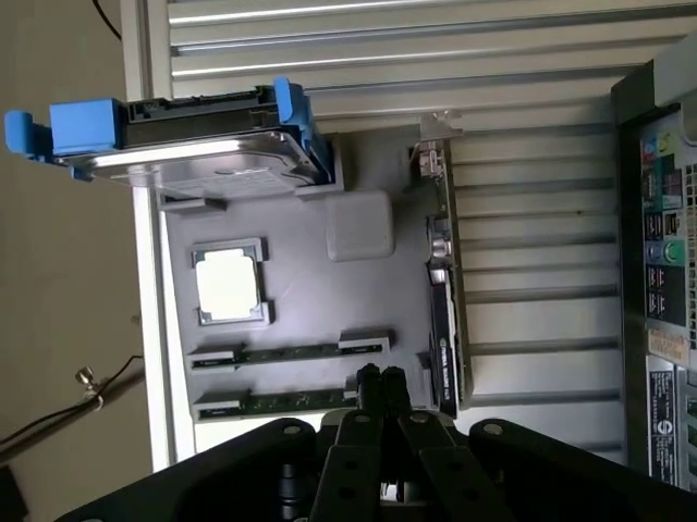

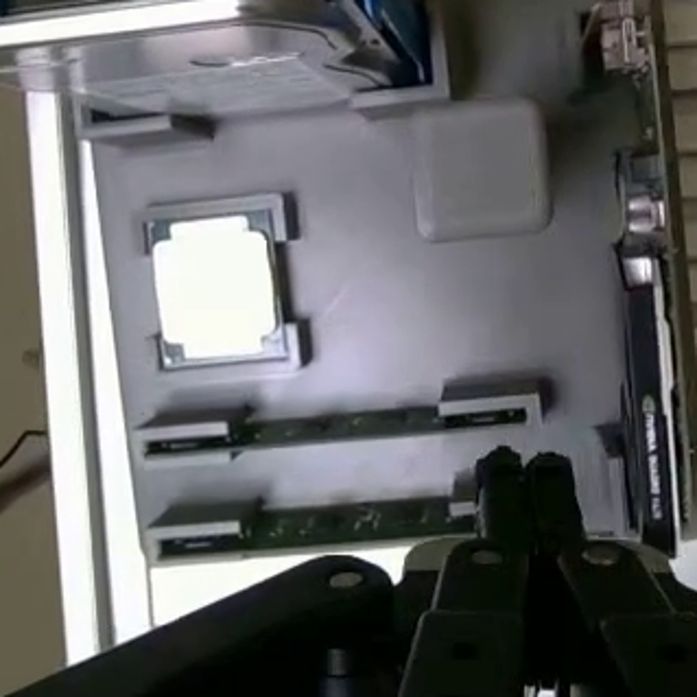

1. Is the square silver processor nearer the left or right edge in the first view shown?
left
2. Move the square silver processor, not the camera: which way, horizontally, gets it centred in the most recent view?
right
